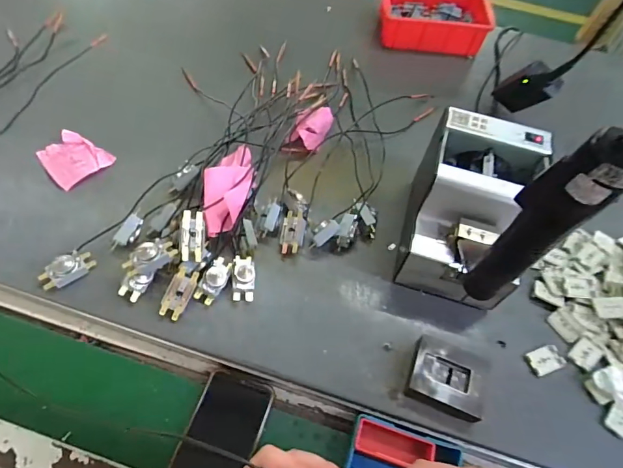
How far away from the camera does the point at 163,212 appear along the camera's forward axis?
52.2 cm

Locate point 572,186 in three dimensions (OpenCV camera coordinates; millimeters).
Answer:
(169, -31, 270)

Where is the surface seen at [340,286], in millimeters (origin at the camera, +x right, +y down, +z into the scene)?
(36, 66, 522)

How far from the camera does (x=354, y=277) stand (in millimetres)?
532

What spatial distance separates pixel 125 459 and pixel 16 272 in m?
0.259

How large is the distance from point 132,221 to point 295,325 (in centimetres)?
24.0

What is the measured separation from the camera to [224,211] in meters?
0.508

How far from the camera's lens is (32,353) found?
0.481m

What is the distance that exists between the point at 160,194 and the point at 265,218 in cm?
14.8

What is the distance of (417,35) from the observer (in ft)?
2.430

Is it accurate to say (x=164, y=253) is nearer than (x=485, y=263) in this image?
No

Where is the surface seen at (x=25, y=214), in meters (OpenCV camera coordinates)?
(-0.375, -0.025, 0.537)

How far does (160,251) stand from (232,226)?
0.091 metres

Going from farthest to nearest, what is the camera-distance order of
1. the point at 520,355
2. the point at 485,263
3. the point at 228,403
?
the point at 520,355, the point at 228,403, the point at 485,263

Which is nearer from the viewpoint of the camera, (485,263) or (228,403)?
(485,263)

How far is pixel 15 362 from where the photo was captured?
1.554 feet

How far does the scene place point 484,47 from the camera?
2.703ft

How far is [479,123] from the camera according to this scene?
0.488m

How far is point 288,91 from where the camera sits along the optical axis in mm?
656

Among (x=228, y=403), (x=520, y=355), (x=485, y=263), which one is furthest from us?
(x=520, y=355)

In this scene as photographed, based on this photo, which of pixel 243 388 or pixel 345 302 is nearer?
pixel 243 388

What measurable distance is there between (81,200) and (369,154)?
0.410 metres

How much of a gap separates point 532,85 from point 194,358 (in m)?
0.580
